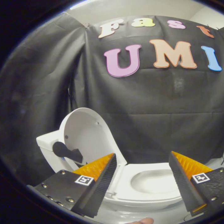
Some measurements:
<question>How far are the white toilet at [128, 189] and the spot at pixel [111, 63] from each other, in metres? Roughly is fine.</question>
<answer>0.97 metres or so.</answer>
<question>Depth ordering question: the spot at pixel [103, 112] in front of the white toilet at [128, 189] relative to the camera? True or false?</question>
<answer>False.</answer>
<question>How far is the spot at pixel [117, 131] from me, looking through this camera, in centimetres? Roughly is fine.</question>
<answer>About 81 centimetres from the camera.</answer>
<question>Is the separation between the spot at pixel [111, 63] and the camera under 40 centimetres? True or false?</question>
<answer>False.</answer>
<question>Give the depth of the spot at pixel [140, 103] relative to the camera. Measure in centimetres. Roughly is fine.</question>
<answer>That's 72 centimetres.</answer>
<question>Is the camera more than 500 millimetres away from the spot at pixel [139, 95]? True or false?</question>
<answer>True.</answer>
